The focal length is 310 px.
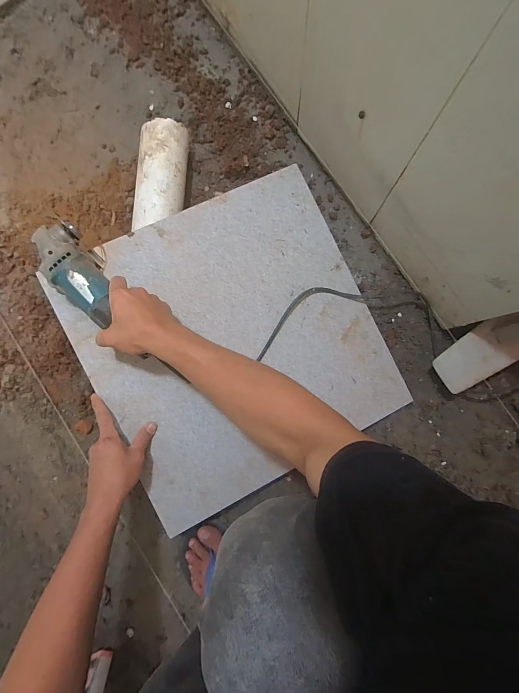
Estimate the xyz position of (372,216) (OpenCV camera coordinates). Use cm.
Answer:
(21.2, -24.4, 58.5)

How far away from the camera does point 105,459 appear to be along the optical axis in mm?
448

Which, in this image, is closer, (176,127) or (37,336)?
(176,127)

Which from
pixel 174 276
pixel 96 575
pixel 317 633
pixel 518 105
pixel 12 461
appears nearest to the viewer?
pixel 317 633

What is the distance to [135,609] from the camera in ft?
1.98

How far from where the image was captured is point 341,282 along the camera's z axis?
58.3cm

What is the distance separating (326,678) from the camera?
158 millimetres

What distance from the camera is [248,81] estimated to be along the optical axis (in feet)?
2.19

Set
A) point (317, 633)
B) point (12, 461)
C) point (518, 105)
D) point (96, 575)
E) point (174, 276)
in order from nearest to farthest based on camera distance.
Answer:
point (317, 633) < point (518, 105) < point (96, 575) < point (174, 276) < point (12, 461)

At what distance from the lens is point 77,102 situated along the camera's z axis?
0.68 meters

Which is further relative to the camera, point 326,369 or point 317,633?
point 326,369

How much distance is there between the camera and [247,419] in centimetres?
35.6

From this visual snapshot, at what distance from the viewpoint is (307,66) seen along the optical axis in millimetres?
498

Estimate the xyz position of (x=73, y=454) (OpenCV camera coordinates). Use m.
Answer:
(-0.373, 0.217, 0.624)

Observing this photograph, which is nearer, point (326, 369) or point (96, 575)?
point (96, 575)

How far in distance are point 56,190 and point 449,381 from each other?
873 mm

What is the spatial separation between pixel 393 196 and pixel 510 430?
1.528ft

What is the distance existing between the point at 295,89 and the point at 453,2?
0.34 meters

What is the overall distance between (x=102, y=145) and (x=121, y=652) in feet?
3.31

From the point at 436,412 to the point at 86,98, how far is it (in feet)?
3.21

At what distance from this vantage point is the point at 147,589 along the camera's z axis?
1.968ft

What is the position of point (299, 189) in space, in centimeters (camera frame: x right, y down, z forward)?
(7.6, -29.5, 58.5)

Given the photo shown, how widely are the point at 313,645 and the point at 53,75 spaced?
1.03m
